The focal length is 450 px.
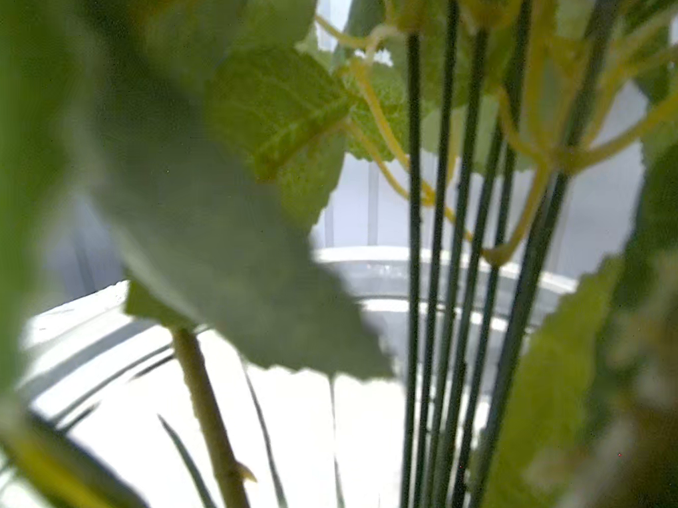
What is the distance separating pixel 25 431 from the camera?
66 mm

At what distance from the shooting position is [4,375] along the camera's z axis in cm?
6.1

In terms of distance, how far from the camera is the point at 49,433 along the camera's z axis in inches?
2.78

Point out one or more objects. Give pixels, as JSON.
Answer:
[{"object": "stems", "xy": [451, 302]}]

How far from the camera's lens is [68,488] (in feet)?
0.213
